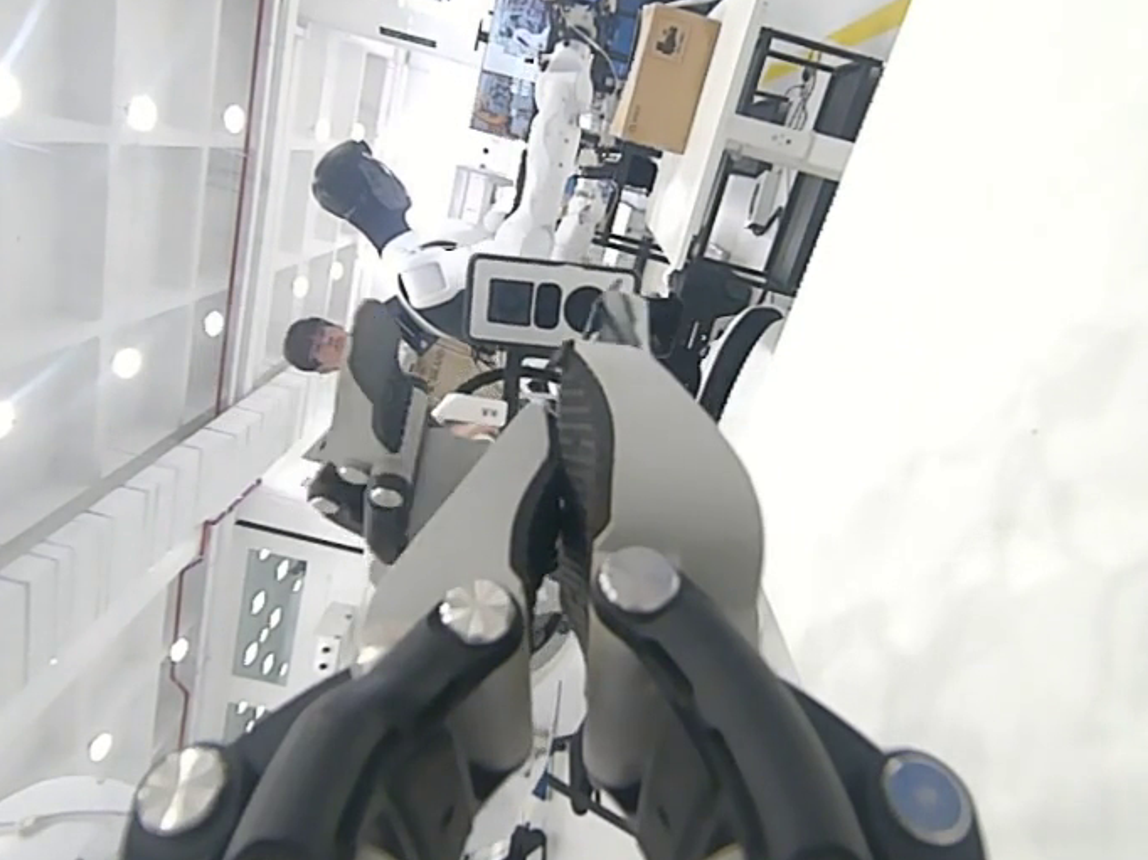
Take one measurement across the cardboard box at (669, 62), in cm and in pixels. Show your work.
Actual size: about 29.6 cm
Edges: (646, 144), (684, 11)
Size in the image = sqrt((684 - 646)^2 + (144 - 11)^2) = 138 px
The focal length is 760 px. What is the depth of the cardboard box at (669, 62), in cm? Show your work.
Depth = focal length * actual size / size in the image = 760 * 29.6 / 138 = 163.0 cm
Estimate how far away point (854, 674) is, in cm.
40.8
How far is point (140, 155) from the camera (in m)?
4.391
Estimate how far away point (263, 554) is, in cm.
533.2
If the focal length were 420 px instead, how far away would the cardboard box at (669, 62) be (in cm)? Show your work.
Depth = focal length * actual size / size in the image = 420 * 29.6 / 138 = 90.1 cm
